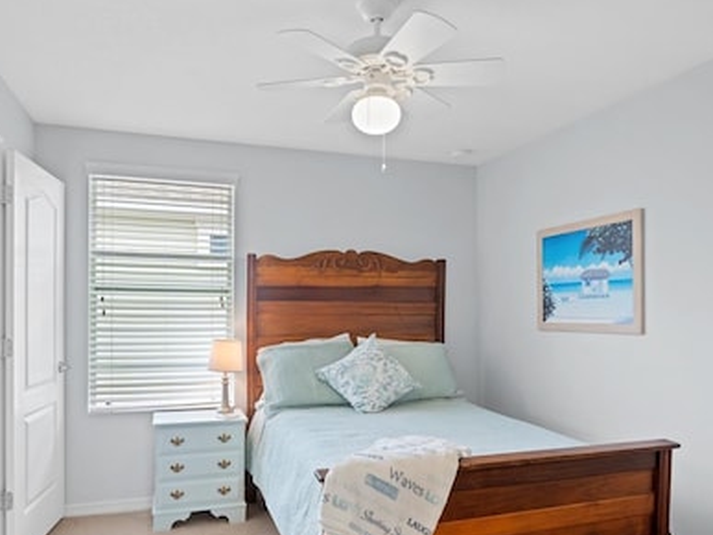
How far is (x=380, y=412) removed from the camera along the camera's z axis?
3471mm

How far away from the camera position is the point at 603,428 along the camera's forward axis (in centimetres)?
339

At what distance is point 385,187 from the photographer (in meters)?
4.50

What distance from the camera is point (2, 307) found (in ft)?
9.31

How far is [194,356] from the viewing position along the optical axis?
12.8 ft

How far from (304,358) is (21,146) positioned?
85.0 inches

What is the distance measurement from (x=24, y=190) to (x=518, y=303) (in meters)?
3.31

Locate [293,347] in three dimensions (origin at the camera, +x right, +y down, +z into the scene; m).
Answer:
(-0.43, 0.56, 3.79)

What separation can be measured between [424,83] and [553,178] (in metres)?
1.91

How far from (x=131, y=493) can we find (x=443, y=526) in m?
2.55

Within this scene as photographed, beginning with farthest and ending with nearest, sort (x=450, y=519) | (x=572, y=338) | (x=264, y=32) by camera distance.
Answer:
(x=572, y=338) → (x=264, y=32) → (x=450, y=519)

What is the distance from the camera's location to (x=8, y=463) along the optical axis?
2797 mm

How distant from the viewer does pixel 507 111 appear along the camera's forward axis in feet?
11.6

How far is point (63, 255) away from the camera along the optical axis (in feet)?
12.0

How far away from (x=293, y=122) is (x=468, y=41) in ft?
4.56

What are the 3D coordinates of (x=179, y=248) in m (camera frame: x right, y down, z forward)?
(-1.26, -0.13, 3.93)

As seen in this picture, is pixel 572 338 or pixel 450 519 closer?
pixel 450 519

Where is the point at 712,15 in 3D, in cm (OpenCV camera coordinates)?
(147, -104, 244)

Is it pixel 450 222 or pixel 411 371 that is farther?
pixel 450 222

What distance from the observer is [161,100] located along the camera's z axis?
326 cm

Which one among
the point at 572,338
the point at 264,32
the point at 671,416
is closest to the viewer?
the point at 264,32

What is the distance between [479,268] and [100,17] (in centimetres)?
330

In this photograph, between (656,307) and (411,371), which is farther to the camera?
(411,371)
